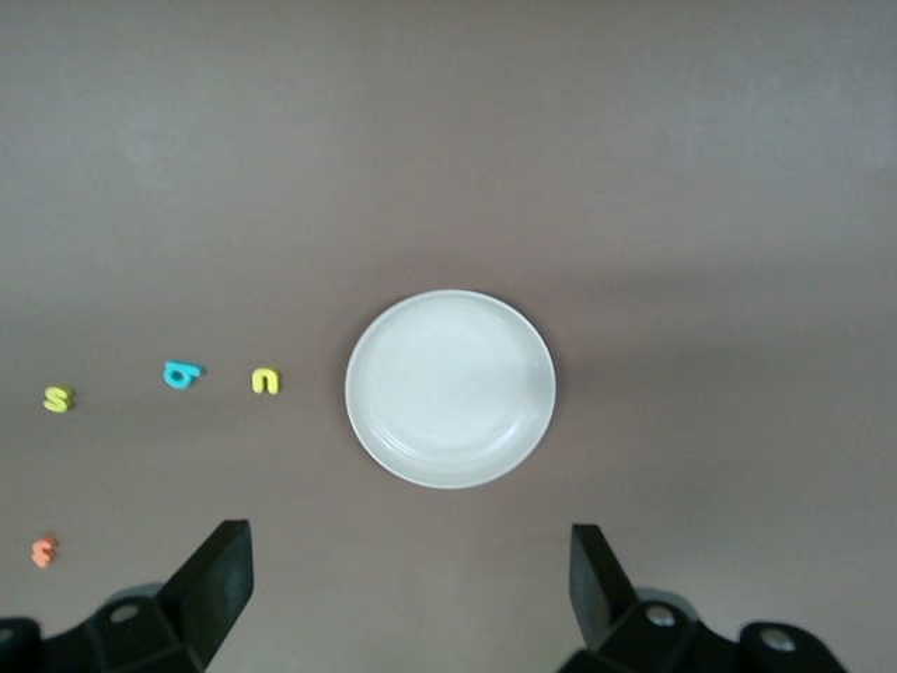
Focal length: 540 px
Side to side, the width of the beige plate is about 0.198 m.
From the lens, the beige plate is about 0.533 m away.
